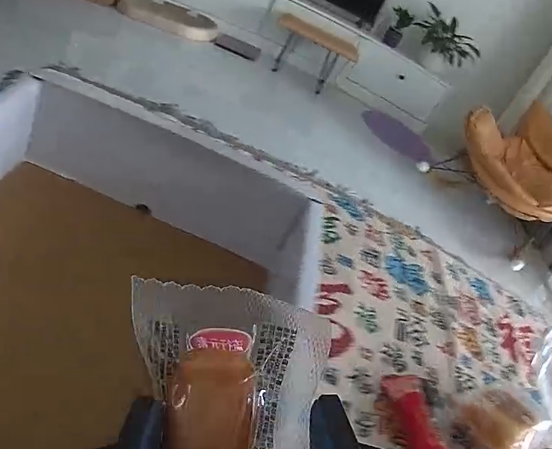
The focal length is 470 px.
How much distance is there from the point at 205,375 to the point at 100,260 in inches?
12.26

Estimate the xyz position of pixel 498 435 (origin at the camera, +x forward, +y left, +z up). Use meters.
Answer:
(0.403, -0.234, -0.205)

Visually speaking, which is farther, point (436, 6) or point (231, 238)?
point (436, 6)

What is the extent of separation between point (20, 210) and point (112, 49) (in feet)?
6.238

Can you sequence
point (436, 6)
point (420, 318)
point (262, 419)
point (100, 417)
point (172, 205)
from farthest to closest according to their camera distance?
point (436, 6)
point (420, 318)
point (172, 205)
point (100, 417)
point (262, 419)

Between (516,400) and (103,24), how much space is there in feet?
8.138

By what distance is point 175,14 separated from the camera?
249.9 centimetres

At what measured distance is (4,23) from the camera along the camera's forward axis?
1864 mm

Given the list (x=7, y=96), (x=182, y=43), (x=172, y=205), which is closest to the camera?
(x=7, y=96)

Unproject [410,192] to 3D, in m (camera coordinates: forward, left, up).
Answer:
(2.192, -0.651, 0.164)

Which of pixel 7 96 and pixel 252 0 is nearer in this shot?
pixel 7 96

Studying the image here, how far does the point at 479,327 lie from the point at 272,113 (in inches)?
67.29

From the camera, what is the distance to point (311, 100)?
98.96 inches

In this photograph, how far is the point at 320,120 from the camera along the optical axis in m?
2.345

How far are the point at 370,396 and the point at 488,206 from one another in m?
2.472

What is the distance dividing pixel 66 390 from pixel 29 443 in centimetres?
5.1

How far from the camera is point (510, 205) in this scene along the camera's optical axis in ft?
6.356

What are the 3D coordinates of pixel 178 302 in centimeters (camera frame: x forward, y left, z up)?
(13.5, 2.9, -2.3)

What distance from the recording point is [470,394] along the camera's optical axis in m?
0.506

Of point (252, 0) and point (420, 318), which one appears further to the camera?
point (252, 0)

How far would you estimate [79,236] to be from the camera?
0.408m

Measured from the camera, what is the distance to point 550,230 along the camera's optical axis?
251.1 centimetres

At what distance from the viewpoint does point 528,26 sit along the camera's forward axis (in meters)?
2.535
